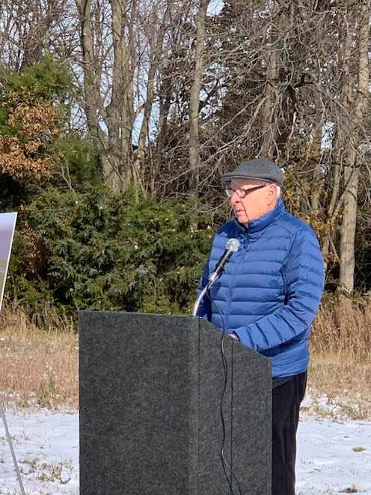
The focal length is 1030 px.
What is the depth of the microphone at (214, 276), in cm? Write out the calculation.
Edge pixels: (236, 239), (193, 317)
True span parallel to the image plane ≈ 35.8 cm
Apparent span = √((236 - 193)² + (317 - 239)²) = 89 px
Depth = focal length · true span / apparent span = 1030 · 35.8 / 89 = 414.3 cm
